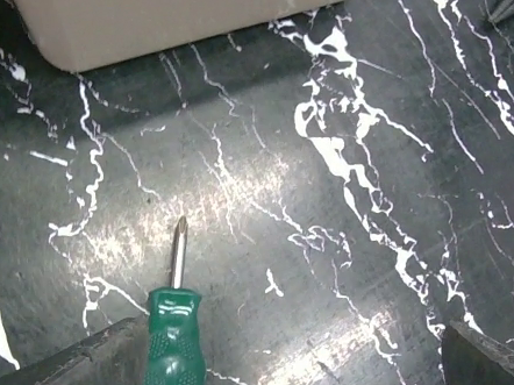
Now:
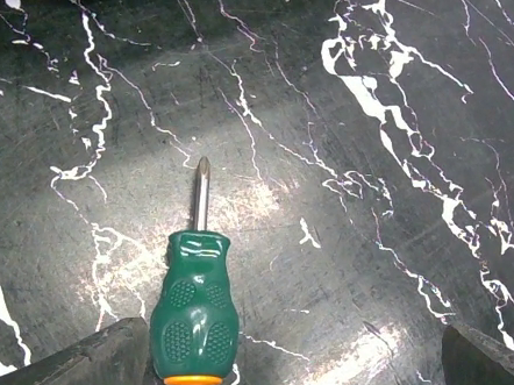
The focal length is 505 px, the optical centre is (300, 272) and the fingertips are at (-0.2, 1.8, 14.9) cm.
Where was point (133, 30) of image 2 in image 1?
[124, 98]
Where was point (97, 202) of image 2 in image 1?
[88, 256]
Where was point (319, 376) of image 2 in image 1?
out of view
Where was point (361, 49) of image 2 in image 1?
[331, 112]
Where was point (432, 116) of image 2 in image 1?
[393, 174]
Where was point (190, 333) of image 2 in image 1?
[162, 379]
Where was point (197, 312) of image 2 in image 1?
[170, 360]
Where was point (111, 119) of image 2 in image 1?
[102, 180]
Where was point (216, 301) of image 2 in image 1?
[186, 352]
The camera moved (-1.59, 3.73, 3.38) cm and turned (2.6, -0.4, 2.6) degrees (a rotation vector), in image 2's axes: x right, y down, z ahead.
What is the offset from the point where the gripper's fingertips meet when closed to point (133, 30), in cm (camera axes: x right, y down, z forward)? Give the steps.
Match in image 1: (124, 98)
Lens distortion: small
With the camera's turn undone = (124, 98) rotated by (-2.6, 0.4, -2.6) degrees = (123, 132)
Disparity in y = 132 - 30 = 102 px
Pixels from centre = 132 - 272 = -140 px
Depth = (focal length · move down - pixels from centre · move ahead) / disparity = (505 · 3.73 - (-140) · 3.38) / 102 = (1883.65 - (-473.2)) / 102 = 2356.85 / 102 = 23.1 cm
Right of the camera = (x - centre x) · depth / focal length = (133 - 300) · 23.1 / 505 = -7.6 cm
Down from the camera = (y - centre y) · depth / focal length = (30 - 272) · 23.1 / 505 = -11.1 cm
Offset = (right, down, depth) - fingertips = (-7.6, -11.1, 23.1) - (-0.2, 1.8, 14.9) = (-7.4, -12.9, 8.2) cm
Between the fingers? no
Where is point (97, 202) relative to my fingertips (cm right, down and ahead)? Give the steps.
Match in image 1: (88, 256)
Lens distortion: small
With the camera's turn undone = (88, 256) rotated by (-2.6, 0.4, -2.6) degrees = (92, 288)
Disparity in y = 288 - 202 = 86 px
Pixels from centre = 288 - 272 = 16 px
Depth = (focal length · move down - pixels from centre · move ahead) / disparity = (505 · 3.73 - 16 · 3.38) / 86 = (1883.65 - 54.08) / 86 = 1829.57 / 86 = 21.3 cm
Right of the camera = (x - centre x) · depth / focal length = (97 - 300) · 21.3 / 505 = -8.6 cm
Down from the camera = (y - centre y) · depth / focal length = (202 - 272) · 21.3 / 505 = -3.0 cm
Offset = (right, down, depth) - fingertips = (-8.6, -3.0, 21.3) - (-0.2, 1.8, 14.9) = (-8.4, -4.8, 6.4) cm
Between the fingers? no
